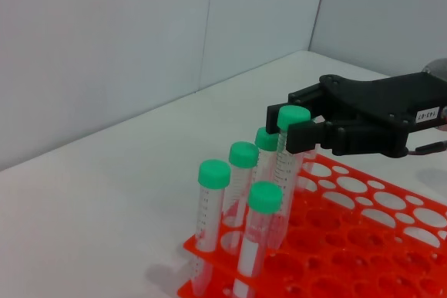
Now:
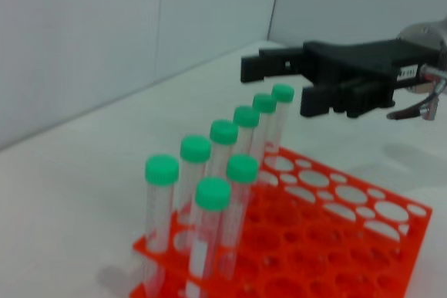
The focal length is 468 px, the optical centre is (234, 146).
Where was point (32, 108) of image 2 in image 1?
[88, 113]
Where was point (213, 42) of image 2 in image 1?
[256, 51]
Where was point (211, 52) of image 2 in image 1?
[253, 61]
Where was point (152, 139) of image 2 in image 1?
[197, 144]
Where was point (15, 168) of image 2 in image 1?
[72, 169]
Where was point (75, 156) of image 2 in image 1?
[126, 159]
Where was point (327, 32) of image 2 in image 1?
[369, 42]
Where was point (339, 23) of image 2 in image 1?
[382, 33]
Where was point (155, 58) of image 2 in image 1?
[200, 66]
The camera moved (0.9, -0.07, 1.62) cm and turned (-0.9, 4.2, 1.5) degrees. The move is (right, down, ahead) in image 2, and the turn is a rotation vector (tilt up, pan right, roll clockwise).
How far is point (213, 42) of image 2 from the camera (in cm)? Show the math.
In image 1: (256, 51)
Lens distortion: small
With the camera's turn undone = (256, 51) rotated by (0.9, -4.2, -1.5) degrees = (219, 43)
Shift in x = 219 - 213 = 6 px, too small to triangulate
Depth ≈ 79.5 cm
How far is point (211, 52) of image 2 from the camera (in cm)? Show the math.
In image 1: (253, 61)
Lens distortion: small
With the camera's turn undone = (253, 61) rotated by (0.9, -4.2, -1.5) degrees = (216, 53)
Shift in x = 216 - 211 = 5 px, too small to triangulate
Depth ≈ 80.4 cm
